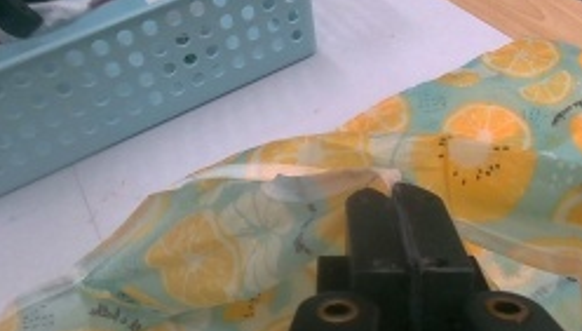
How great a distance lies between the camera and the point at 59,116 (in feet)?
1.052

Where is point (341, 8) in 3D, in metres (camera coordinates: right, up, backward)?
(0.041, 0.126, -0.416)

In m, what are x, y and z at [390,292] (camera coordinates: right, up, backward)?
(0.016, -0.020, -0.079)

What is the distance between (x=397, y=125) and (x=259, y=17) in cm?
11.4

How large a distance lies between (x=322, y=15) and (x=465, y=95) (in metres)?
0.151

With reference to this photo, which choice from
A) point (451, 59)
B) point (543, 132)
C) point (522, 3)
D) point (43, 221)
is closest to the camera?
point (543, 132)

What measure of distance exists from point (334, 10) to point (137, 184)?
208mm

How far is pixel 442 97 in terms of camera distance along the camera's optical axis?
12.36 inches

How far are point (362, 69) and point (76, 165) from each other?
0.662ft

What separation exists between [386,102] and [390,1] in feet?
0.428

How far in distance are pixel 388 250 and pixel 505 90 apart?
0.845 feet

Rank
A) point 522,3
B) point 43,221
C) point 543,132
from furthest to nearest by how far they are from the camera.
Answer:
1. point 522,3
2. point 43,221
3. point 543,132

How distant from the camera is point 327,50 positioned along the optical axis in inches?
15.08

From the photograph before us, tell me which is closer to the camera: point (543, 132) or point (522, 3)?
point (543, 132)

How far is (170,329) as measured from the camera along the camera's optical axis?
0.250 metres

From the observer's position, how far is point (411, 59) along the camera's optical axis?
1.175 ft

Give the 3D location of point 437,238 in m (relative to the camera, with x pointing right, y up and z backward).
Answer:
(0.026, -0.013, -0.087)

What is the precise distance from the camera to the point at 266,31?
1.135 feet

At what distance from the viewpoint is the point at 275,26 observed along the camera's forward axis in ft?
1.143

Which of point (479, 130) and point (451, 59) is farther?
point (451, 59)

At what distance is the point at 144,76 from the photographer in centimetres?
32.9

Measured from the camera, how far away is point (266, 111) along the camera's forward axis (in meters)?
0.349

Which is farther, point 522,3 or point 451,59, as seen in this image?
point 522,3
